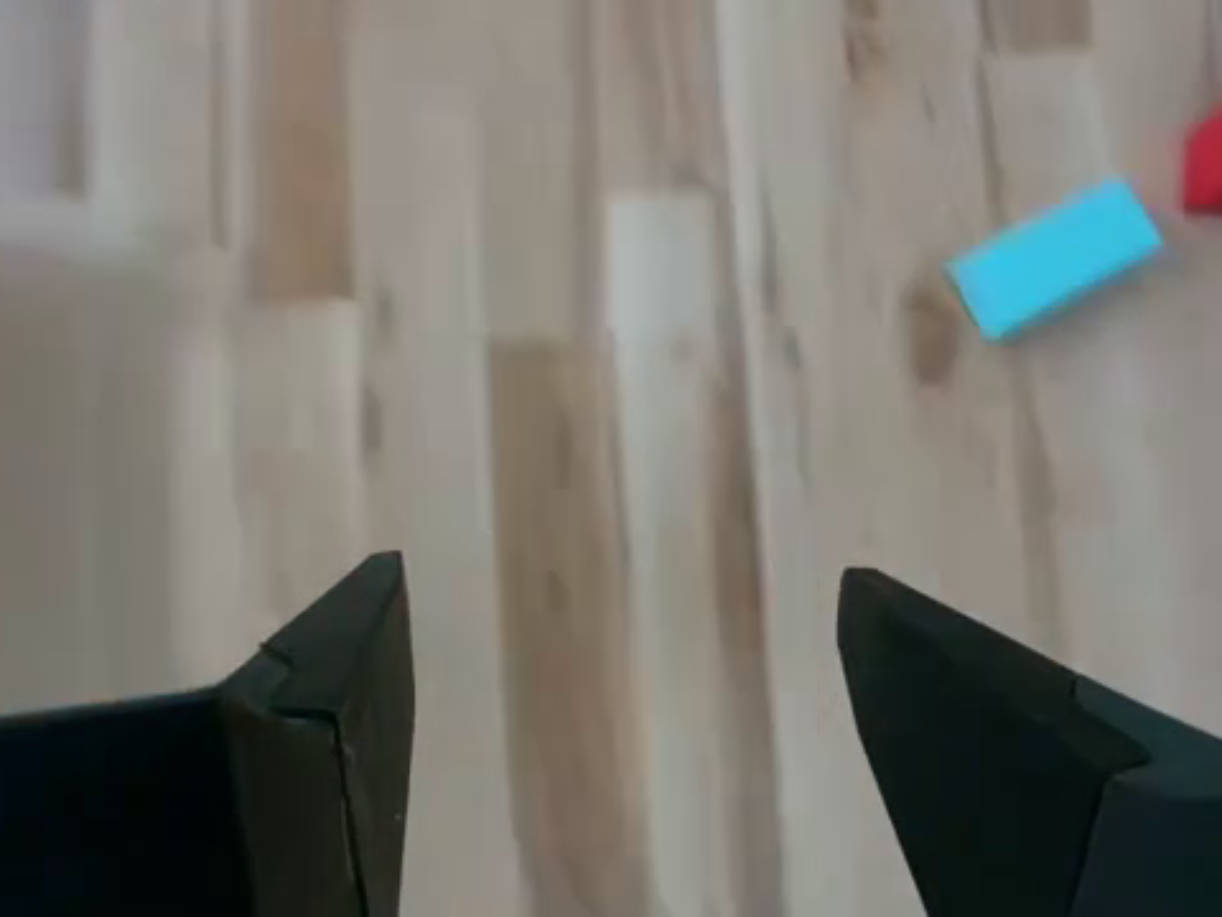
Tell me if the block at (1062, 253) would slide into a 0.7 inches opening without touching the sides.
No
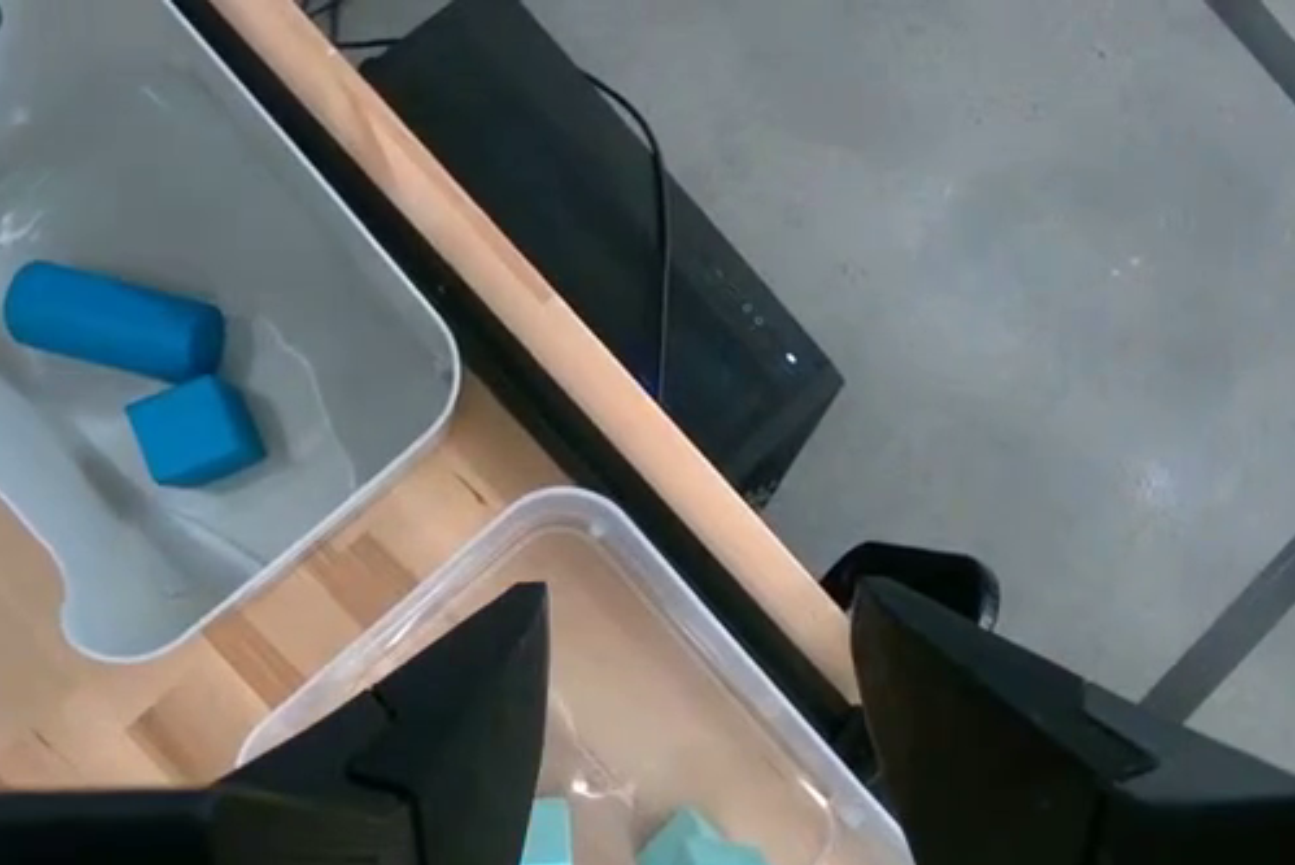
Tell me if the blue block at (110, 323) would slide into a 1.7 inches opening without touching the sides.
Yes
